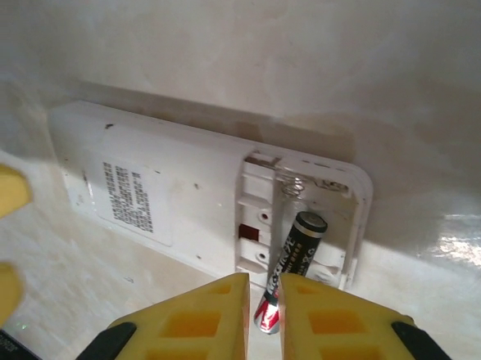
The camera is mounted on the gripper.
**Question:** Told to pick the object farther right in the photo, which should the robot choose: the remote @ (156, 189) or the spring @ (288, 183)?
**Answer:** The spring

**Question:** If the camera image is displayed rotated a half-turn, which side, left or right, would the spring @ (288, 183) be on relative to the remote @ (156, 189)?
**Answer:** Left

